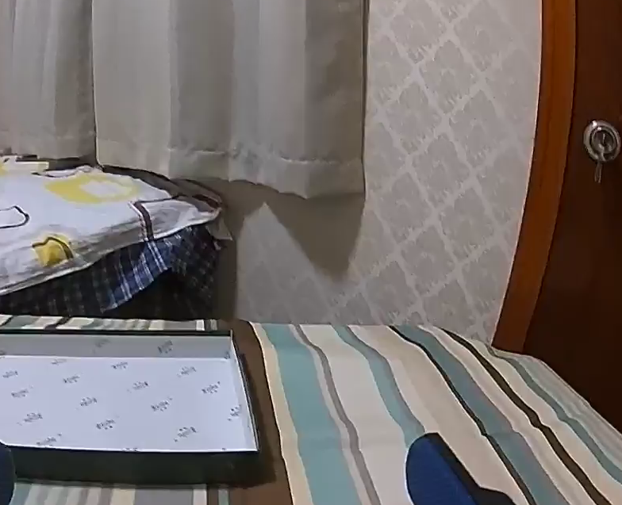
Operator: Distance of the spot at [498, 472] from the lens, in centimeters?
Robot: About 40.4 cm.
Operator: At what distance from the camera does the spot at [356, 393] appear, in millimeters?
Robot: About 513 mm.
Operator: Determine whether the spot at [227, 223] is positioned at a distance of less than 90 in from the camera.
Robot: Yes.
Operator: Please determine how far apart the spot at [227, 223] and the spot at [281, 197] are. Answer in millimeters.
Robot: About 186 mm.
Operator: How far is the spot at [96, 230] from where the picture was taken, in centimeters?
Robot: About 95.4 cm.
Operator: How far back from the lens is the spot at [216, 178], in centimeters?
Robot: About 120.9 cm.
